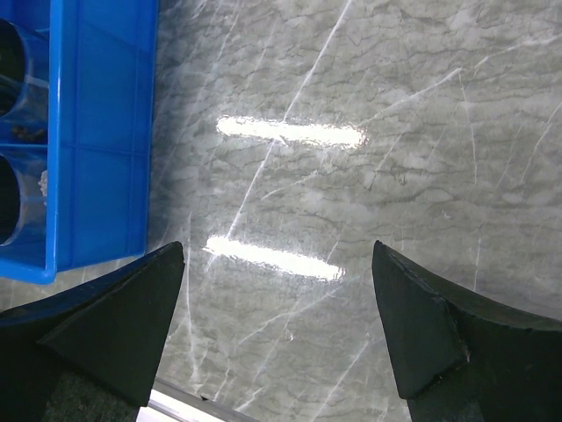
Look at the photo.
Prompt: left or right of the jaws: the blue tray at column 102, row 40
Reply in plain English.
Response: To line up with the blue tray at column 102, row 40, the gripper must shift left.

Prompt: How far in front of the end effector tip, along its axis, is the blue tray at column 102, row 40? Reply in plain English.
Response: The gripper's remaining advance to be level with the blue tray at column 102, row 40 is 15.3 centimeters.

